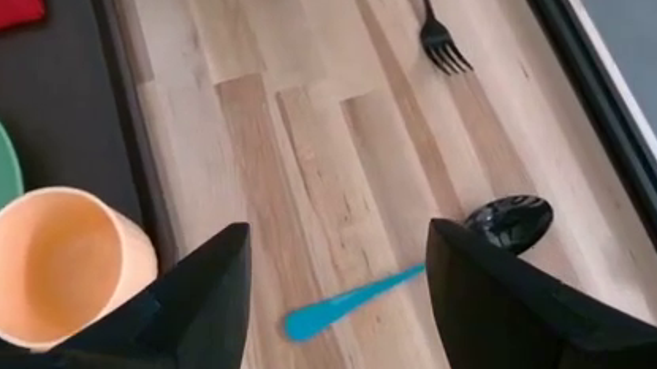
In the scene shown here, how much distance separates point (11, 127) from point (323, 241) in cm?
25.4

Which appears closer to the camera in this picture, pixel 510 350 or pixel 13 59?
pixel 510 350

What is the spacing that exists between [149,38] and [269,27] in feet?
0.33

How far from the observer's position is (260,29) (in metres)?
0.42

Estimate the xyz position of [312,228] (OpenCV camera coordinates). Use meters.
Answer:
(-0.012, 0.032, 0.380)

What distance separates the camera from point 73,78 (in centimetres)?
39.0

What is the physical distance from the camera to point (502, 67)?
1.393 ft

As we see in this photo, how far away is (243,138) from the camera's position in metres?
0.39

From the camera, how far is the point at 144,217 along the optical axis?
368 mm

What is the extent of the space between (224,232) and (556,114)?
0.38 metres

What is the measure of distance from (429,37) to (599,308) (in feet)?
1.25

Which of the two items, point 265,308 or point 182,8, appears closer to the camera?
point 265,308

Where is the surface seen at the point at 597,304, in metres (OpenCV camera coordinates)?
(0.035, 0.016, 0.072)

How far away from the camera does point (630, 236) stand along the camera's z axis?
0.40 meters

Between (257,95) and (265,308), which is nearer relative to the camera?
(265,308)

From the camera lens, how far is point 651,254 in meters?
0.40

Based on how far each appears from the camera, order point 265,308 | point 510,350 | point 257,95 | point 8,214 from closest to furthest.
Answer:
point 510,350
point 8,214
point 265,308
point 257,95

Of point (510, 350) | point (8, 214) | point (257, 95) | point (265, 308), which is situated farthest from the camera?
point (257, 95)

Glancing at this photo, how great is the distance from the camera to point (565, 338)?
63mm

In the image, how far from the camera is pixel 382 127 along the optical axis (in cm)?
40.4

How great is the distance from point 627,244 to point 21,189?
0.43 m

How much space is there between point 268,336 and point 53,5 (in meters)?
0.32

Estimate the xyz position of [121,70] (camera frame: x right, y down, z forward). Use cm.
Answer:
(-16.5, -9.0, 39.4)
